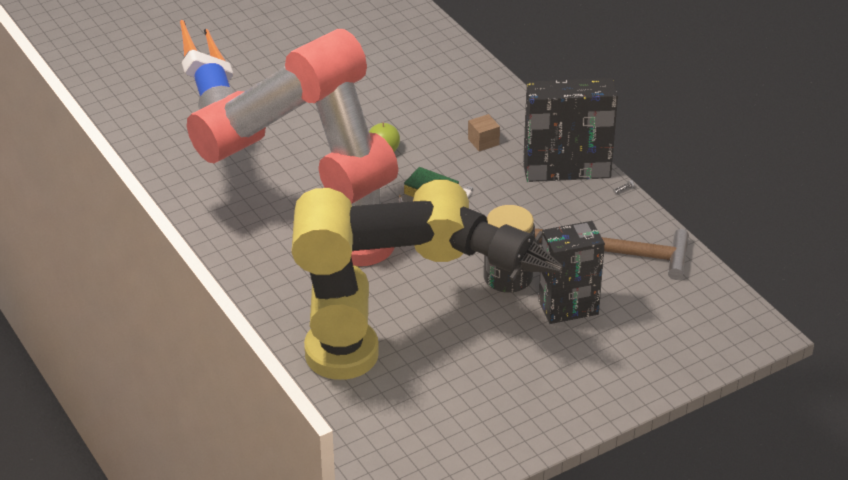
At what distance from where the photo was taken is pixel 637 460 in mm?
3902

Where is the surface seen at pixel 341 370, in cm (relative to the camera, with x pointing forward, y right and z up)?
(300.4, -13.7, -21.7)

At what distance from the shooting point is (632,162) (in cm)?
469.3

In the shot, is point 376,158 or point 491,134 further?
point 491,134

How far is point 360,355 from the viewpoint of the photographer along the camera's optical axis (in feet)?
9.90

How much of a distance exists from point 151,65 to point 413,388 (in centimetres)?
107.7

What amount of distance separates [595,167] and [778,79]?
171.8 cm

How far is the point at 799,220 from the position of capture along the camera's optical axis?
14.810 feet

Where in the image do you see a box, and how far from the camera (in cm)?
[575, 274], 306.4 cm

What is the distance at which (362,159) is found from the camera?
123.11 inches

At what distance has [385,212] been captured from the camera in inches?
115.42

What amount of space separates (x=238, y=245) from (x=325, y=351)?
14.11 inches

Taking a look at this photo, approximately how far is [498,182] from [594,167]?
183mm

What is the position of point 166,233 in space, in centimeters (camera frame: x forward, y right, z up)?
(283.9, -40.4, 1.0)

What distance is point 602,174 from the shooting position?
134.80 inches

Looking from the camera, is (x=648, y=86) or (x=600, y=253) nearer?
(x=600, y=253)

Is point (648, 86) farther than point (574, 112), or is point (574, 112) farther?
point (648, 86)

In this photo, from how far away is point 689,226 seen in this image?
4497mm
